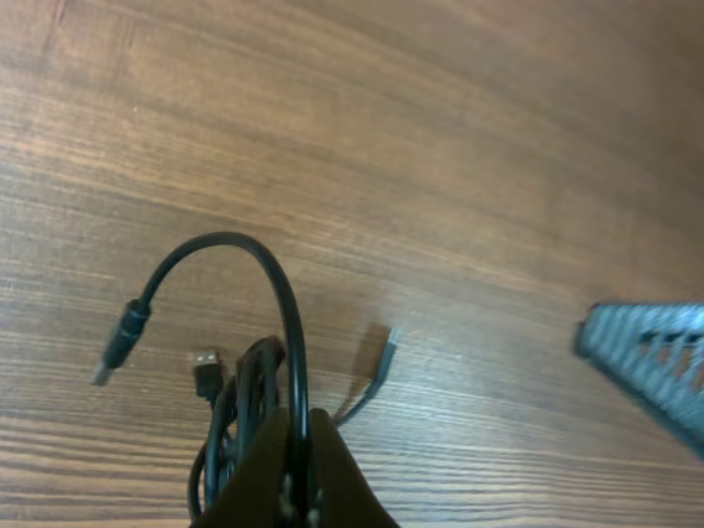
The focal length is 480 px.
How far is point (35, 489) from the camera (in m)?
0.226
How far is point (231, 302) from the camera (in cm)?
27.3
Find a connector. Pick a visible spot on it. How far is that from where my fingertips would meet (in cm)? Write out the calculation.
Where the fingertips would meet: at (298, 433), depth ≈ 9.5 cm
Connector: at (131, 324), depth ≈ 24.9 cm
Ahead = object depth − fingertip depth = 24.9 − 9.5 = 15.4 cm
Right of the fingertips ≈ -8.9 cm
Down from the fingertips ≈ -0.3 cm
Straight-line distance = √(ahead² + right² + down²) = √(15.4² + (-8.9)² + (-0.3)²) = 17.8 cm
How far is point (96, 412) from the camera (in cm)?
23.9
